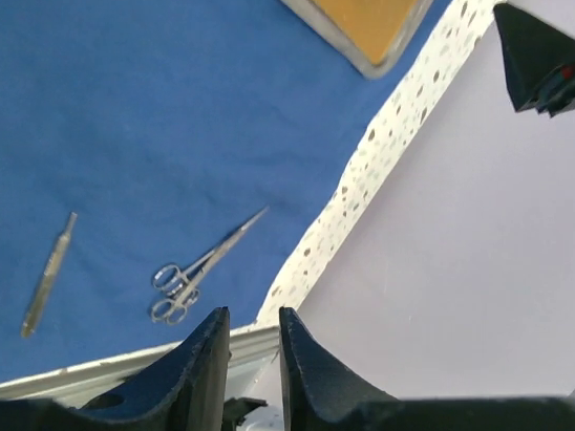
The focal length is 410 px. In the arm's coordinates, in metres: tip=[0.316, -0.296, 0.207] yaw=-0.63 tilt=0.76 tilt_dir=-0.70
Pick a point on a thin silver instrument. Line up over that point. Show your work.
Thin silver instrument: pixel (178, 284)
Going straight down, the gripper lands at: (38, 103)
Gap right in the image ≈ 0.049 m
Gap up in the image ≈ -0.242 m
Image right, in the arm's axes = (cos(yaw), sin(yaw)) = (cos(-0.63), sin(-0.63)) = (0.808, -0.589)
Image up, in the arm's axes = (-sin(yaw), cos(yaw)) = (0.589, 0.808)
Move = gap right * image right + gap up * image up = 0.049 * (0.808, -0.589) + (-0.242) * (0.589, 0.808) = (-0.103, -0.224) m
Goal = tip + move = (0.316, -0.296) + (-0.103, -0.224) = (0.213, -0.520) m
Length of the move = sqrt((-0.103)^2 + (-0.224)^2) = 0.247 m
Lined up already (within 0.02 m)? 0.247 >= 0.02, so no
